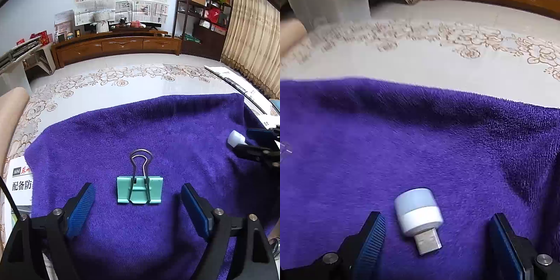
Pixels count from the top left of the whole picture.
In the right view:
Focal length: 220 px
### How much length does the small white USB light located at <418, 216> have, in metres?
~0.036 m

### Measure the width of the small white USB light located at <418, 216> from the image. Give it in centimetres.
~2.4 cm

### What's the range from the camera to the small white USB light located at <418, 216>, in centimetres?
~10.9 cm

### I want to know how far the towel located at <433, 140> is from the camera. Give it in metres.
~0.159 m

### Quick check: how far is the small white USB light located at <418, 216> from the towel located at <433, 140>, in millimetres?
~67 mm

